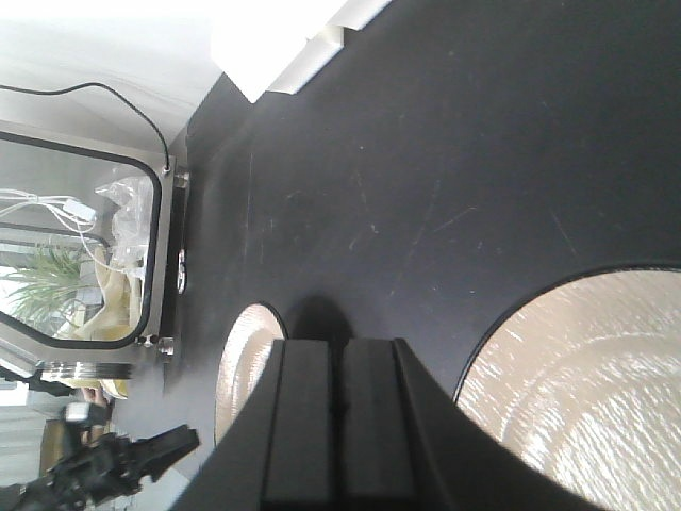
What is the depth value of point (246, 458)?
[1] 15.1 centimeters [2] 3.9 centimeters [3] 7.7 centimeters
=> 3
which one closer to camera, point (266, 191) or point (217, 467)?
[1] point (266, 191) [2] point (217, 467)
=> 2
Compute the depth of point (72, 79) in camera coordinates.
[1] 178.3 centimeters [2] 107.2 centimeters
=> 2
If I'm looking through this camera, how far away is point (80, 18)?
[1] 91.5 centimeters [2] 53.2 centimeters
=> 1
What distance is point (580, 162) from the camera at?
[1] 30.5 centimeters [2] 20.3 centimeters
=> 1
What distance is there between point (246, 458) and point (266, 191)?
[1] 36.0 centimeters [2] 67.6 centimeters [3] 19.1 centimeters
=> 2
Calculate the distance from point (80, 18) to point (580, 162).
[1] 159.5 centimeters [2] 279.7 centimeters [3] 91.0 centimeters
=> 3
